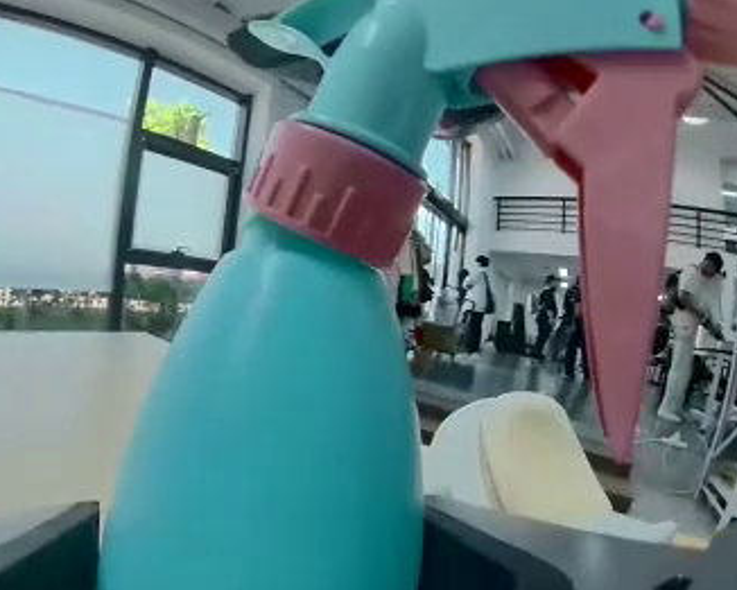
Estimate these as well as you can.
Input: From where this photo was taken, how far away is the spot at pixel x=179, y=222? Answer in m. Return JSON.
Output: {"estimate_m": 2.27}
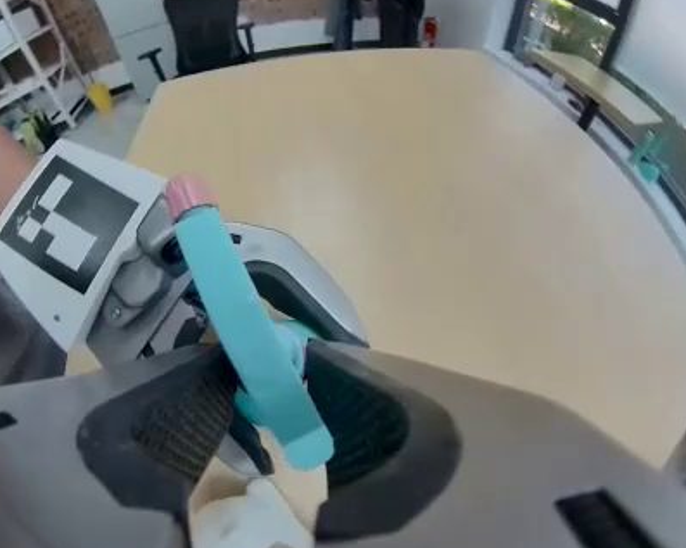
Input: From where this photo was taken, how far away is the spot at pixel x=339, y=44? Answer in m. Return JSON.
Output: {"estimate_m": 1.84}
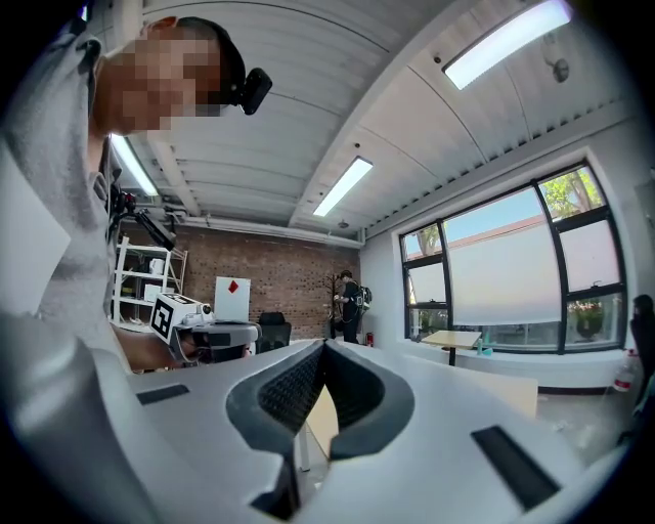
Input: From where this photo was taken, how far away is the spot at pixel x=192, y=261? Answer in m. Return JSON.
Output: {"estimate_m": 2.34}
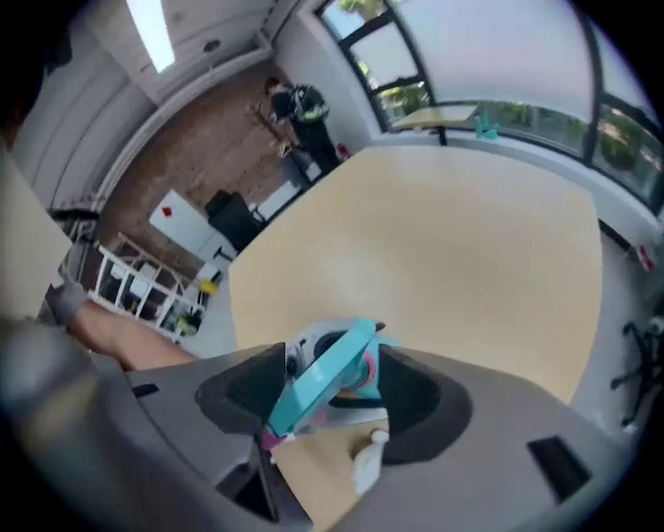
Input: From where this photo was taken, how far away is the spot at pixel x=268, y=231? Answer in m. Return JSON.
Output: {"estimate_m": 0.70}
